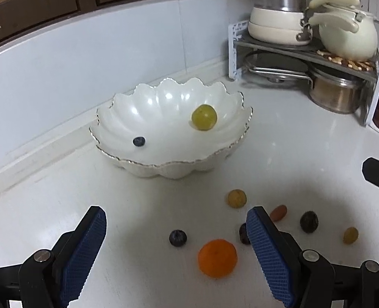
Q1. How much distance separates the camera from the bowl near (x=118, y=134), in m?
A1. About 0.436 m from the camera.

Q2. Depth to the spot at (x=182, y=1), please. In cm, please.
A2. Looks like 46.9 cm.

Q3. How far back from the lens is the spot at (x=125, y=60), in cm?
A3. 45.4 cm, roughly.

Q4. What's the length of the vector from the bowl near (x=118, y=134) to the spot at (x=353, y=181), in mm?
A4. Around 445 mm, point to point.

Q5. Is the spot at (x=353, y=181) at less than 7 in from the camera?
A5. no

